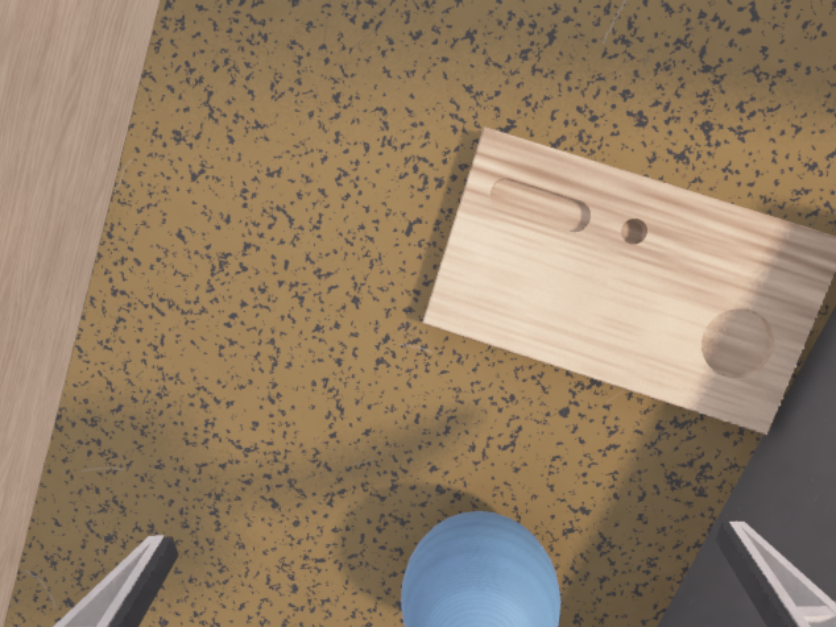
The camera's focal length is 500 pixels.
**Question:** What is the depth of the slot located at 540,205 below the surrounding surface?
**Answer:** 0.3 cm

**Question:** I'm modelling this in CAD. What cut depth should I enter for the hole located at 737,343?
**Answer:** 0.4 cm

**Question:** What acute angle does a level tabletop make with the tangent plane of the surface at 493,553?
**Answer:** 63 deg

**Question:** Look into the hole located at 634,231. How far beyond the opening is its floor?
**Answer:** 0.6 cm

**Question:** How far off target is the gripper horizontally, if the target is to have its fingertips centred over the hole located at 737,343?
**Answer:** 8.9 cm

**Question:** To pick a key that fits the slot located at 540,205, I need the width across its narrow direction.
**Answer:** 1.0 cm

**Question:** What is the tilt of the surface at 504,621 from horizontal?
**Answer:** 25 deg

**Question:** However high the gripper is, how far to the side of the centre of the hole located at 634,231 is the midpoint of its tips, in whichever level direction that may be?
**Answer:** 8.2 cm

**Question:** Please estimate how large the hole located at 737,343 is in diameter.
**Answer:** 2.2 cm

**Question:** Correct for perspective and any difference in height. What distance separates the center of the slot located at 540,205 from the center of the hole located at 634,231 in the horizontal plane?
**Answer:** 3.0 cm

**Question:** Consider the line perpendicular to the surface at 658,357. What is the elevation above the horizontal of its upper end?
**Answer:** 90 deg

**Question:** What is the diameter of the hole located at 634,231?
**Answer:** 0.8 cm

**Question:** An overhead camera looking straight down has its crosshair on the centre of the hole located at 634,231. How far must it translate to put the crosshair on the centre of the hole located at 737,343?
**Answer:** 4.7 cm

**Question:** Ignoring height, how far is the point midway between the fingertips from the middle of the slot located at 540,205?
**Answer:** 7.5 cm

